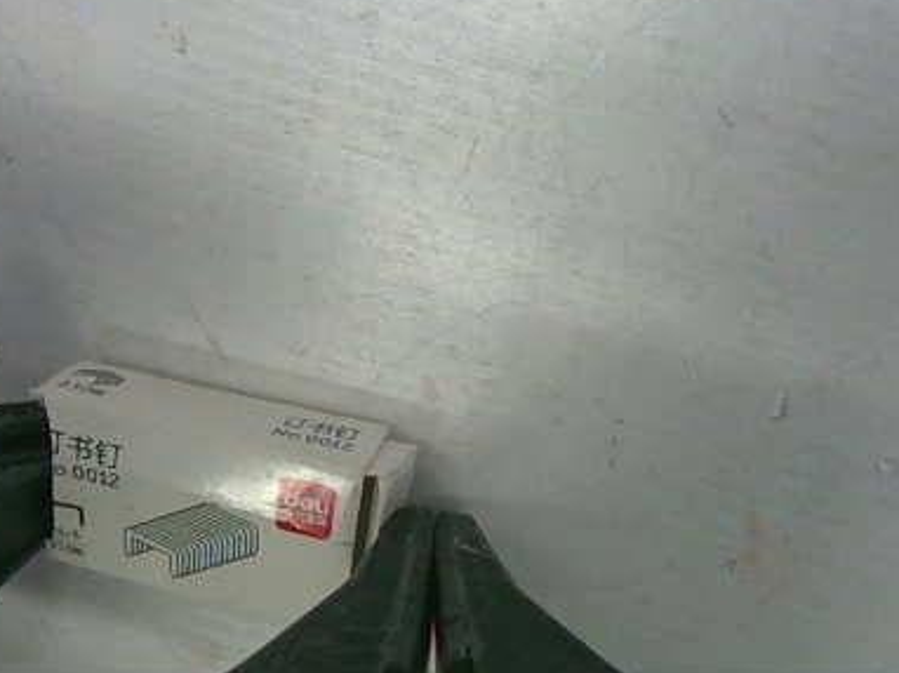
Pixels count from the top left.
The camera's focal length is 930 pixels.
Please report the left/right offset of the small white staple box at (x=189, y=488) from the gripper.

1.4 inches to the left

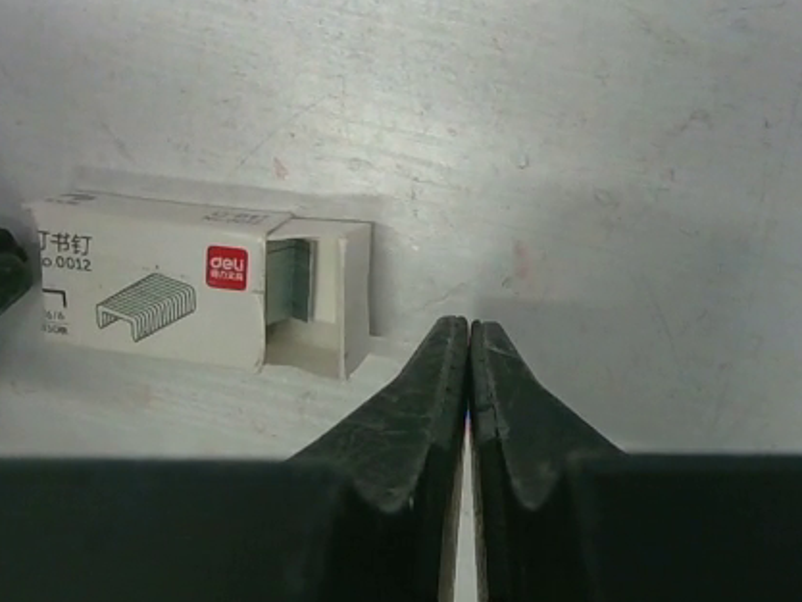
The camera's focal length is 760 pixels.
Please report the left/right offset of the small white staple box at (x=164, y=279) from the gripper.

2.4 inches to the left

